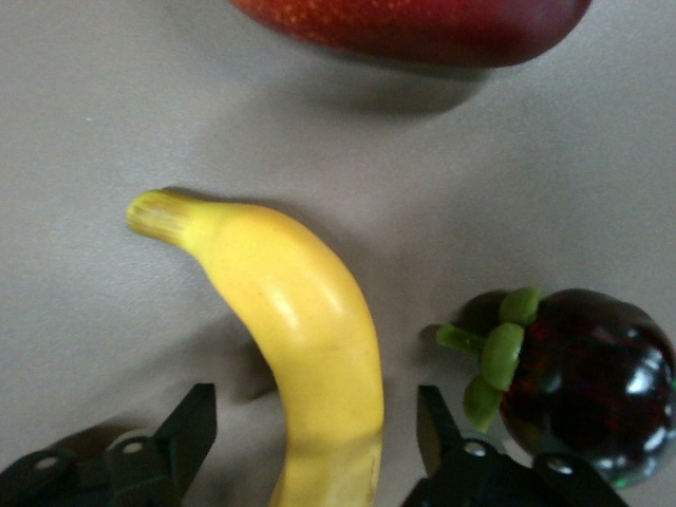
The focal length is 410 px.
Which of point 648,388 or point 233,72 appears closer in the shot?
point 648,388

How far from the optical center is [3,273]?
0.503ft

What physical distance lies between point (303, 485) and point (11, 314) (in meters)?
0.129

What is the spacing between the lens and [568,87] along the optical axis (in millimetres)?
148

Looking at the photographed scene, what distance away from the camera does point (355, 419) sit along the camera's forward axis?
0.429 ft

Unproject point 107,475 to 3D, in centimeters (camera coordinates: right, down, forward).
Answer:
(-6.0, 5.5, 10.3)

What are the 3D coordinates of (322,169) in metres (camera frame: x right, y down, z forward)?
(-0.007, -0.033, 0.151)

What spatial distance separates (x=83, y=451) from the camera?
0.557ft

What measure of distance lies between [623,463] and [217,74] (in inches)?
6.98

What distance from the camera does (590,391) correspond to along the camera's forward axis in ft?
0.385

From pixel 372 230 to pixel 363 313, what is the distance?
36 mm

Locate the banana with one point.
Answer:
(305, 317)

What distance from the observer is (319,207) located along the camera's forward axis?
0.154 meters

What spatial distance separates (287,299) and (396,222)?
0.178 feet

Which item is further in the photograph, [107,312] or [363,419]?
[107,312]

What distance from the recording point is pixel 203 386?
15.0 centimetres

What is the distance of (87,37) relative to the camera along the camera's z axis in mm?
138
